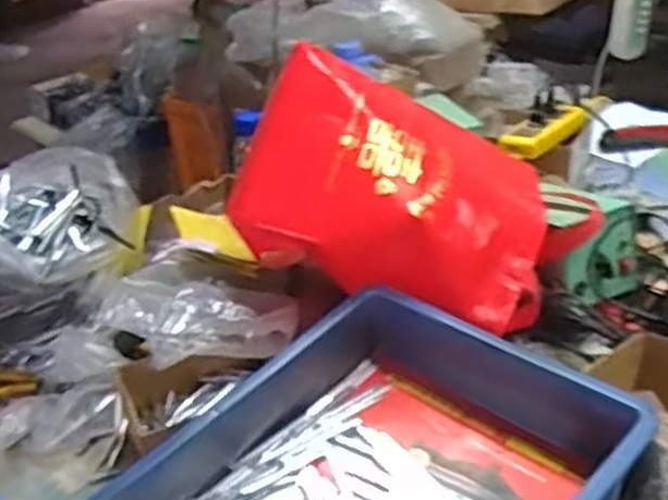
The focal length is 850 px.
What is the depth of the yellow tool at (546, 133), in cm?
119.9
